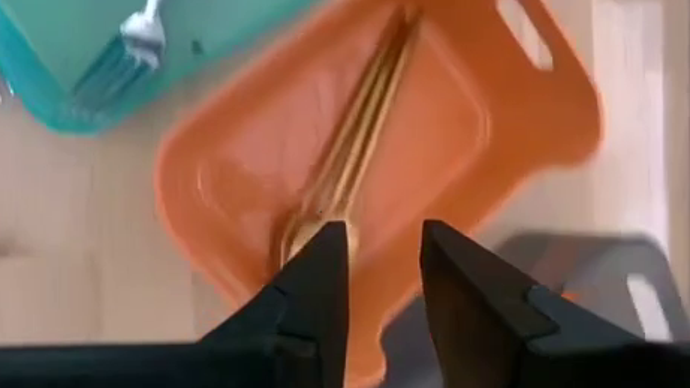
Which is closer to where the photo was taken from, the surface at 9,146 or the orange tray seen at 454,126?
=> the surface at 9,146
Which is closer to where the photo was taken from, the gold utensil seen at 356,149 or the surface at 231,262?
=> the surface at 231,262
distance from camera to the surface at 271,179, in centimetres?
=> 27.4 cm
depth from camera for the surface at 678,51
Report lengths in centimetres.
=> 37.1 cm
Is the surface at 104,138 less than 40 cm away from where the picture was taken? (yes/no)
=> yes
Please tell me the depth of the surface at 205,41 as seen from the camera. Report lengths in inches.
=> 10.2 in
